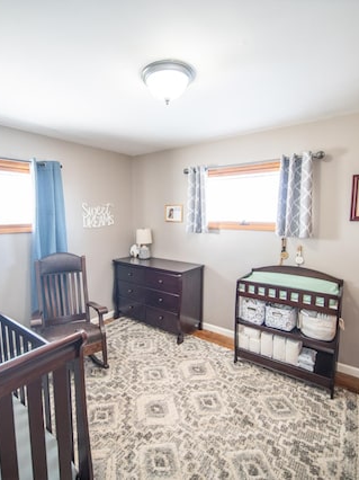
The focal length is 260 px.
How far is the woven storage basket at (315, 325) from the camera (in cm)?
209.6
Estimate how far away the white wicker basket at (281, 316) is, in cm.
228.5
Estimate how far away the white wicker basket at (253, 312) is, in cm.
243.2
